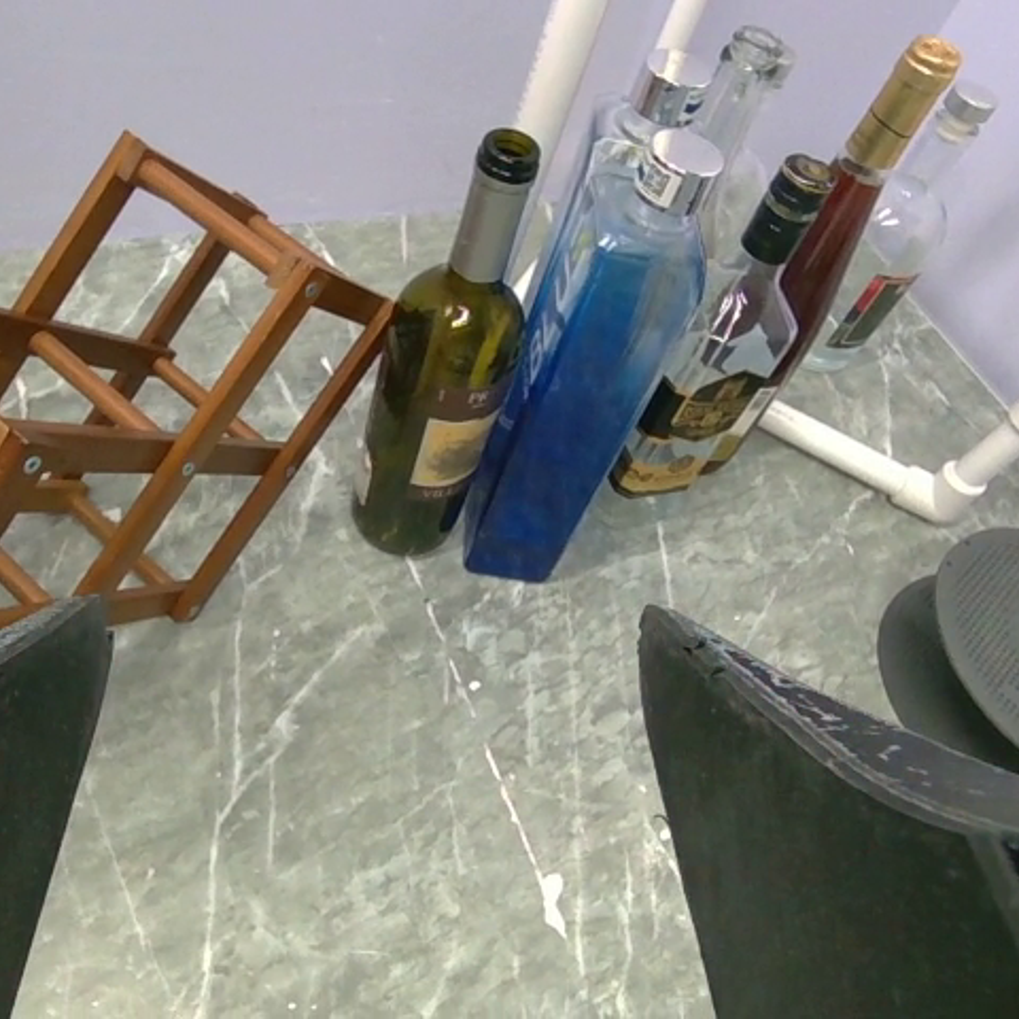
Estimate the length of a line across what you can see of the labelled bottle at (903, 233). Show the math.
Real size ≈ 23.5 cm
Endpoints: (844, 365), (972, 83)
Apparent size = √((972 - 844)² + (365 - 83)²) = 310 px
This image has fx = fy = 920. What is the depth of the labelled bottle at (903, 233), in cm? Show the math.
Distance = focal length · real size / apparent size = 920 · 23.5 / 310 = 69.7 cm
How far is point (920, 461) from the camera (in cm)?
76.6
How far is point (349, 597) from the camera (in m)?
0.595
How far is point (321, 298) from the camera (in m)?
0.462
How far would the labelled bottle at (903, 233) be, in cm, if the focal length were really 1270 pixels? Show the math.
Distance = focal length · real size / apparent size = 1270 · 23.5 / 310 = 96.3 cm
